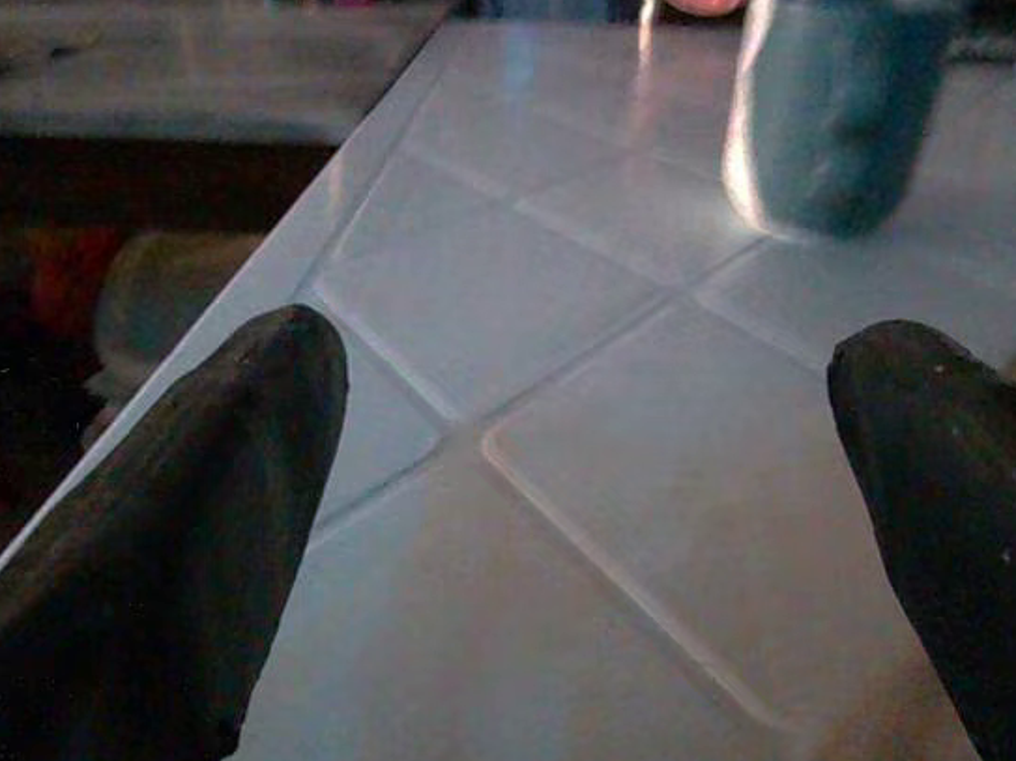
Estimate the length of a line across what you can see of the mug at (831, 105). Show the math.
Physical span ≈ 6.9 cm
Endpoints: (738, 87), (925, 124)
Span in pixels = √((925 - 738)² + (124 - 87)²) = 191 px
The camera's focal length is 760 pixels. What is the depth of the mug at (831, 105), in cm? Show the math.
Distance from the camera = focal length × physical span / span in pixels = 760 × 6.9 / 191 = 27.5 cm
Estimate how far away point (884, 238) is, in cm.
31.3
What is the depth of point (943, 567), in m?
0.075
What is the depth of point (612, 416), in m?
0.209
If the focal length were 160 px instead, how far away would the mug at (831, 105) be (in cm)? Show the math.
Distance from the camera = focal length × physical span / span in pixels = 160 × 6.9 / 191 = 5.8 cm
